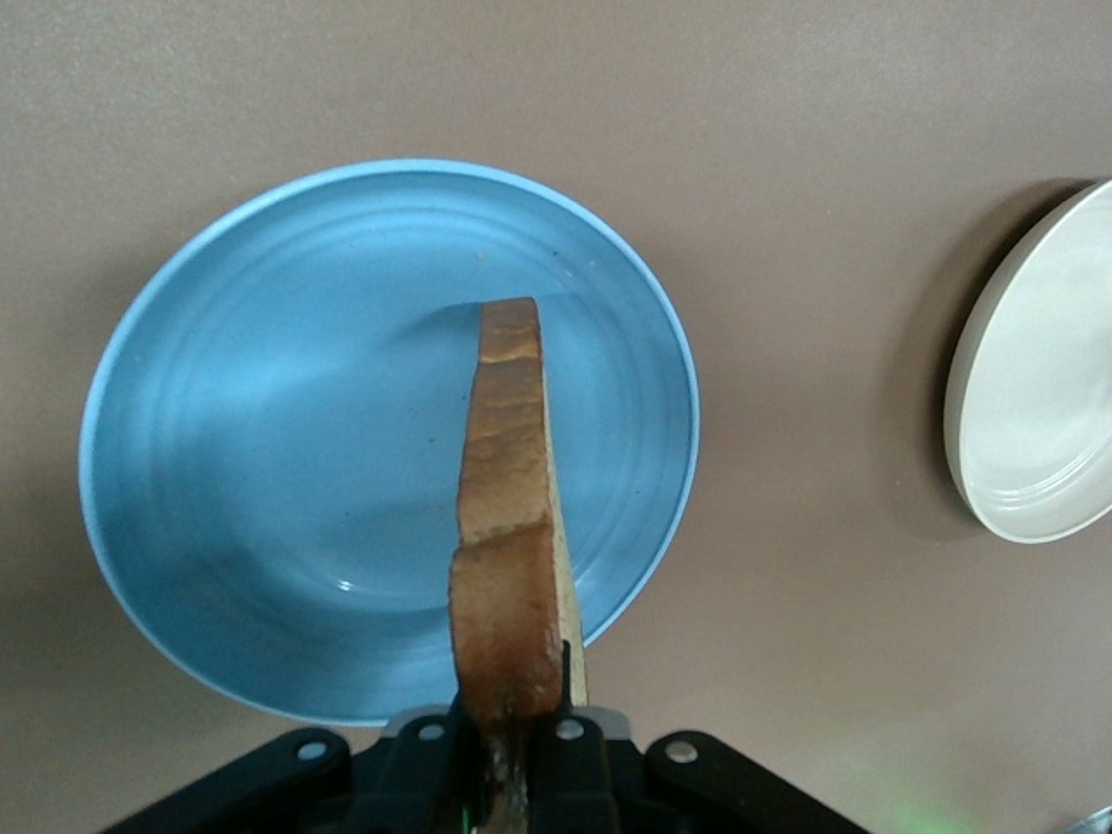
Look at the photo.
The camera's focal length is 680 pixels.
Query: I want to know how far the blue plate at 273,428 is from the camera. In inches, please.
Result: Relative to the camera, the blue plate at 273,428 sits at a depth of 8.7 inches.
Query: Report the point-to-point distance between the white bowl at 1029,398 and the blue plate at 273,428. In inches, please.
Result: The estimated distance from the blue plate at 273,428 to the white bowl at 1029,398 is 14.9 inches.
